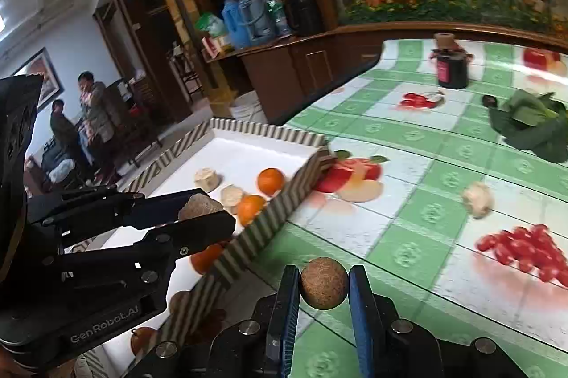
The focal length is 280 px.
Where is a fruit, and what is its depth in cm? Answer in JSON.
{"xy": [323, 284], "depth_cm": 11.1}
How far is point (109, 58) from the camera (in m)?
3.120
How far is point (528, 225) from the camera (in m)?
0.184
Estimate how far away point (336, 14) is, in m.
1.176
